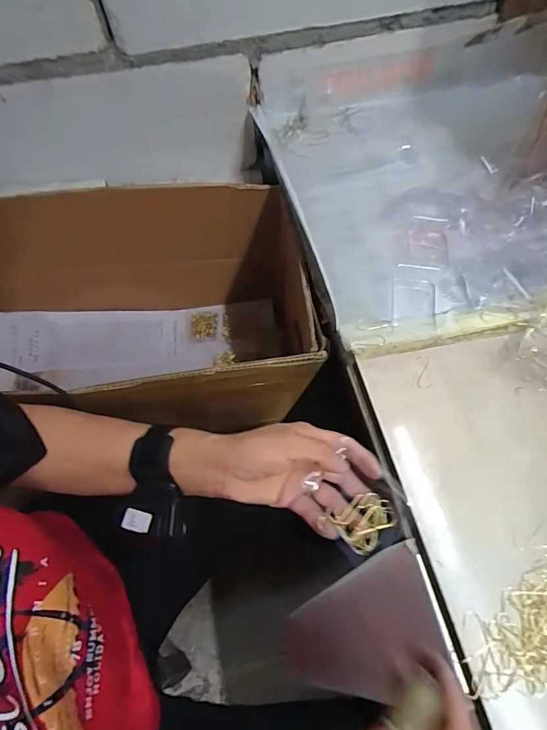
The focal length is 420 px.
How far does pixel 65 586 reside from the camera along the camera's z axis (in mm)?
312

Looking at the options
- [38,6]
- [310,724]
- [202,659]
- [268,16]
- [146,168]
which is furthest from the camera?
[202,659]

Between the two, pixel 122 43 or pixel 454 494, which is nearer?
pixel 454 494

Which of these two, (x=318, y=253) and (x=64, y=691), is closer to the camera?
(x=64, y=691)

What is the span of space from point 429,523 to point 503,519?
6.4cm

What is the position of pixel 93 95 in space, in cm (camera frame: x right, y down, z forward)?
(-27.7, -41.3, 65.0)

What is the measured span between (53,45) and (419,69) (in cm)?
56.0

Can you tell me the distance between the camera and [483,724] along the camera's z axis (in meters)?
0.297

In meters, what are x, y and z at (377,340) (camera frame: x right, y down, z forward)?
(0.117, -0.028, 0.475)

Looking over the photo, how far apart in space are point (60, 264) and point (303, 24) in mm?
557

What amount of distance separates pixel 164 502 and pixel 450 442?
10.68 inches

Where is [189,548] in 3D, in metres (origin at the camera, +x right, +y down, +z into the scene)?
(-0.125, 0.272, 0.628)

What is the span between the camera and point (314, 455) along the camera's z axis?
350mm

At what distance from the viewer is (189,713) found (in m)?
0.478

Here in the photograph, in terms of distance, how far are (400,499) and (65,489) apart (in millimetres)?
306

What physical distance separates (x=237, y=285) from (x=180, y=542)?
19.56 inches

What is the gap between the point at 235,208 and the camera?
2.287ft

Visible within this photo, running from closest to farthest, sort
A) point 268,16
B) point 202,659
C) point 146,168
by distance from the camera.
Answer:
point 268,16 < point 146,168 < point 202,659

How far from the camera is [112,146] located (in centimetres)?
72.0

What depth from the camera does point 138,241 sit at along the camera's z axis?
0.756 m

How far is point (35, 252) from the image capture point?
74.5cm

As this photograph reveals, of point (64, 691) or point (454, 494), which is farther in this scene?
point (454, 494)

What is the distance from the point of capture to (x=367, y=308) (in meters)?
0.494
